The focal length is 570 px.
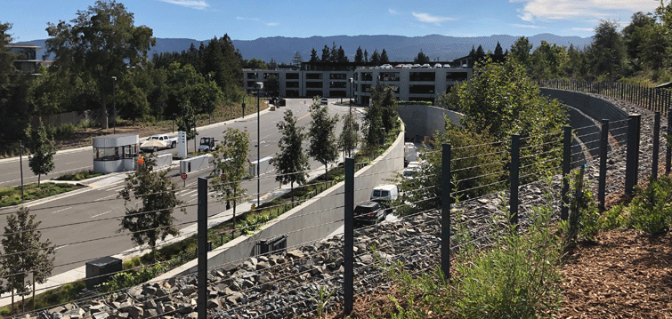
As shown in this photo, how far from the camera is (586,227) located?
6.17m

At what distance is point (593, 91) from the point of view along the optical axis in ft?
141

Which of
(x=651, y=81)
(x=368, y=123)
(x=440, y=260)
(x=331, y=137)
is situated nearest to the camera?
(x=440, y=260)

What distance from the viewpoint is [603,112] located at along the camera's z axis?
28768 mm

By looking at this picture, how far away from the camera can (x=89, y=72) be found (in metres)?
63.1

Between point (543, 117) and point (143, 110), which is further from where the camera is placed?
point (143, 110)

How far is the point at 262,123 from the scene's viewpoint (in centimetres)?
7461

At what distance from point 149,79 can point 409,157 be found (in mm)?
36831

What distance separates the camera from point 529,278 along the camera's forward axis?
3747 mm

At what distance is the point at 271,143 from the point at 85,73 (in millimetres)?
24295

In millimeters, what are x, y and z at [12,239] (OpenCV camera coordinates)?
(-8808, 2178, 15352)

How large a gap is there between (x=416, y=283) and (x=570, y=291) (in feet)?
5.22

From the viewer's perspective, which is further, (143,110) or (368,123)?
(143,110)

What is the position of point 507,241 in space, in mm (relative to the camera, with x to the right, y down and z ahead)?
(1190, 567, 3931)

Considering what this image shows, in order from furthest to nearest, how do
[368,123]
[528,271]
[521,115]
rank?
1. [368,123]
2. [521,115]
3. [528,271]

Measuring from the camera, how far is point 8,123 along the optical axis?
183ft

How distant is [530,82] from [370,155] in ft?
73.9

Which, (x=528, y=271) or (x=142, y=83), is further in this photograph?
(x=142, y=83)

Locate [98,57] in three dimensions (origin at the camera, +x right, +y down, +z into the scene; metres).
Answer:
(-26.43, -11.38, 62.77)

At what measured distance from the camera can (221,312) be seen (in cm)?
504

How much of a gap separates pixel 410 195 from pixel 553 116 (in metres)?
11.6

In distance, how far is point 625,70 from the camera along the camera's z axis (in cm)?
5803

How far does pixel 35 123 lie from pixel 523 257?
66277 mm
